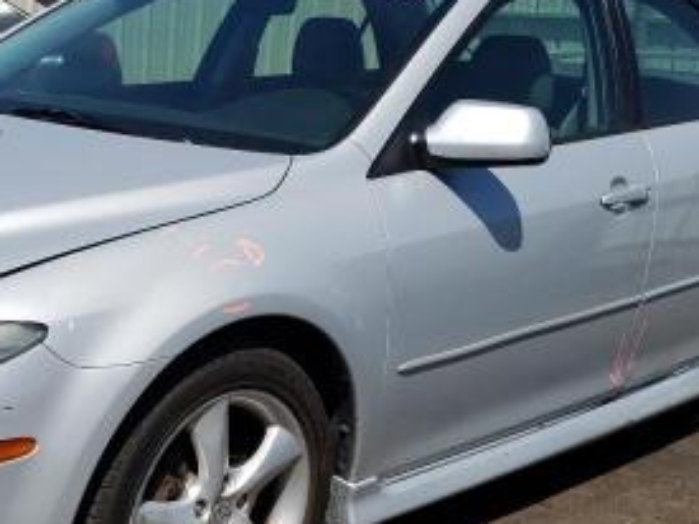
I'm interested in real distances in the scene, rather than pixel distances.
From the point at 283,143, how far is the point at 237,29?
2.79ft

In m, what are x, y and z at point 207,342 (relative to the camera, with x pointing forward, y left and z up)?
(2.83, 0.30, -0.17)

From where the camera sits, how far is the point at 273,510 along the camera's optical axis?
3170 millimetres

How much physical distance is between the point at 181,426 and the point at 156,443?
0.27 feet

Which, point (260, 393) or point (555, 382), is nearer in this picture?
point (260, 393)

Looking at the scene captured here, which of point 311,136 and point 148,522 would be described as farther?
point 311,136

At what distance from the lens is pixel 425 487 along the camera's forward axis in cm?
355

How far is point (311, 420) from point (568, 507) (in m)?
1.53

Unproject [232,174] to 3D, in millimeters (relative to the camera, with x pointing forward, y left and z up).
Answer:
(3058, 262, 196)

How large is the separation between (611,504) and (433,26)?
5.67 ft

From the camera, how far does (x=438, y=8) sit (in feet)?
12.1

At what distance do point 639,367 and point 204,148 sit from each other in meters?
1.82

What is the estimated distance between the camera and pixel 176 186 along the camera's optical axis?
2939 millimetres

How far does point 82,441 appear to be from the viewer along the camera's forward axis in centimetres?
254

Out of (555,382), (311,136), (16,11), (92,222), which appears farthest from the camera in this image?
(16,11)

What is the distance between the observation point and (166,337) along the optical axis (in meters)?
2.67

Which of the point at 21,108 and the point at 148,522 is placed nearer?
the point at 148,522

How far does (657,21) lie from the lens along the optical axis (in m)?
4.63

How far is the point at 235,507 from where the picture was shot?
3.00 m

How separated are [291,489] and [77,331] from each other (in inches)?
32.7

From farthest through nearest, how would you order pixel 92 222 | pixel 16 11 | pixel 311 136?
pixel 16 11
pixel 311 136
pixel 92 222

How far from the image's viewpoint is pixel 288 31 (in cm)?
392

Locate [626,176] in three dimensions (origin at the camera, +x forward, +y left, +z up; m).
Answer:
(4.08, -0.79, 0.24)
